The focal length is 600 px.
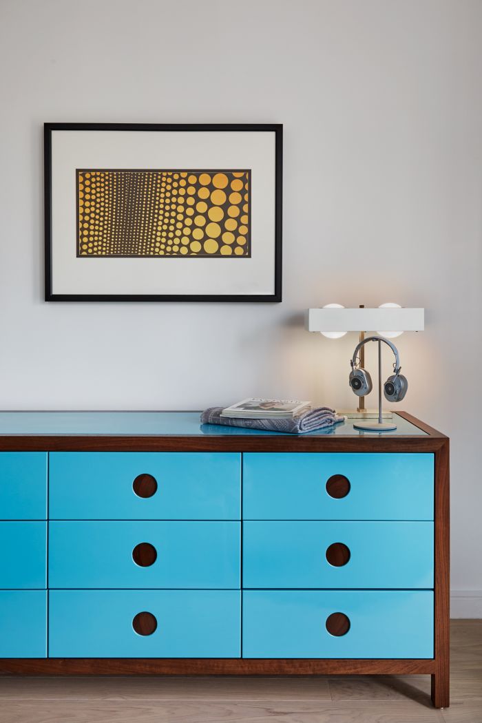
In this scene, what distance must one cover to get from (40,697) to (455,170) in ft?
7.56

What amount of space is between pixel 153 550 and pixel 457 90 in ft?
6.47

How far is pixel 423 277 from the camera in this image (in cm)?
229

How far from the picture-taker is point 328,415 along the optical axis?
1.94 m

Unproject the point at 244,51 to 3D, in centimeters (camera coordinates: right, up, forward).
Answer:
(1, 116, 224)

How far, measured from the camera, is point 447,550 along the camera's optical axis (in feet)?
5.85

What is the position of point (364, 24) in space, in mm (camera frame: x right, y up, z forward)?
(461, 1258, 2240)

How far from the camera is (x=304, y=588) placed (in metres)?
1.80

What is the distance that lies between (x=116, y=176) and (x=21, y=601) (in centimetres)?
149

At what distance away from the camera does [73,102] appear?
2.25m

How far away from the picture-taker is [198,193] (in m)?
2.25

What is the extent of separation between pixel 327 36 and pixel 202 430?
5.06ft

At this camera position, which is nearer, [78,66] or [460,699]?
[460,699]

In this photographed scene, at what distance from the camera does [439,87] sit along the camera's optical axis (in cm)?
226

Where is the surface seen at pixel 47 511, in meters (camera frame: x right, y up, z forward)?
(-0.58, -0.45, 1.80)

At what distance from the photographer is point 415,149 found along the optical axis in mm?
2270

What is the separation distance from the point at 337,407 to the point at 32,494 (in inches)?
45.1

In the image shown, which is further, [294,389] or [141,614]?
[294,389]

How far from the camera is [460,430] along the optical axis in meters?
2.32

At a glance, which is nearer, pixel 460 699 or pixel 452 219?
pixel 460 699

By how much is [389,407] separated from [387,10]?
1489 mm
